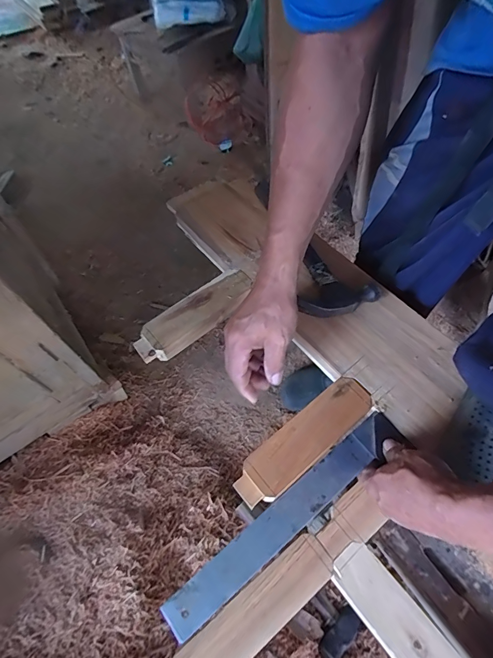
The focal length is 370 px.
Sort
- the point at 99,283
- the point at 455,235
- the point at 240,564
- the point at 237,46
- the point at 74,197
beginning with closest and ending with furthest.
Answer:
the point at 240,564, the point at 455,235, the point at 99,283, the point at 237,46, the point at 74,197

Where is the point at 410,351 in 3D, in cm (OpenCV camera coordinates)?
(21.4, 2.9, 47.7)

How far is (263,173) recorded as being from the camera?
149.6 cm

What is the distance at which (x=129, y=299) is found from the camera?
1.263 meters

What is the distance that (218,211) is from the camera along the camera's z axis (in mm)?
609

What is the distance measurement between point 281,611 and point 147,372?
721mm

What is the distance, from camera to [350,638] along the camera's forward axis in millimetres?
662

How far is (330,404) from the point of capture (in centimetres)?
43.5

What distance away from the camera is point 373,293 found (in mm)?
495

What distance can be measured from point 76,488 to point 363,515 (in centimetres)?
61.3

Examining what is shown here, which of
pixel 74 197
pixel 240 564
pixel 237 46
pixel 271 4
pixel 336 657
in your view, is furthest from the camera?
pixel 74 197

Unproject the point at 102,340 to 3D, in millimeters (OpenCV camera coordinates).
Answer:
(-447, 35, 1138)

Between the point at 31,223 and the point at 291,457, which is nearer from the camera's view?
the point at 291,457

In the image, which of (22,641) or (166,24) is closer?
(22,641)

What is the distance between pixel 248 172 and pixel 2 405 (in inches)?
53.17

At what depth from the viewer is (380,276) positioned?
1.765ft

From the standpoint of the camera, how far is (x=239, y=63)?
1797 mm

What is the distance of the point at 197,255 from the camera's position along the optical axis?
1279 millimetres

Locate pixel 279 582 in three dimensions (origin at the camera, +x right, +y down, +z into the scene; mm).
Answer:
(36, 277, 400)

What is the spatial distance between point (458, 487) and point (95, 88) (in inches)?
103.84

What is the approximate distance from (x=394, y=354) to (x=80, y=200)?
160.8 centimetres

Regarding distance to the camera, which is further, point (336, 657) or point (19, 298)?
point (336, 657)

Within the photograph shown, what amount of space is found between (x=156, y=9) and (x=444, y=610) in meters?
2.126
